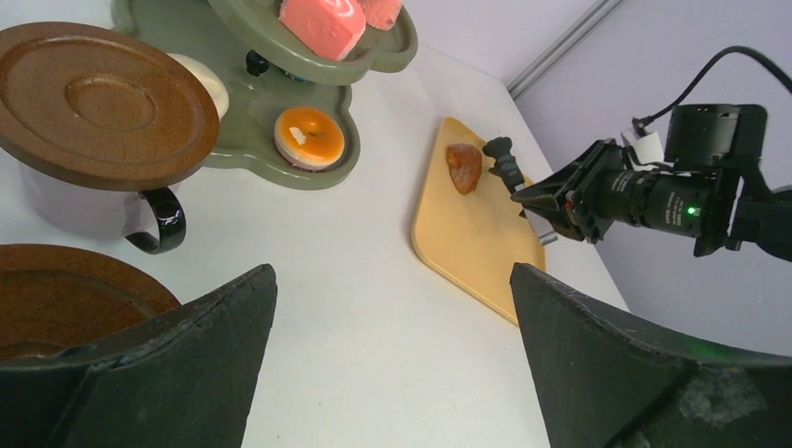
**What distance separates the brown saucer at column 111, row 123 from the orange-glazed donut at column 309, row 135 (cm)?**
19.4

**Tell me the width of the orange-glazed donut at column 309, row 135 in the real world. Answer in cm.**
6.9

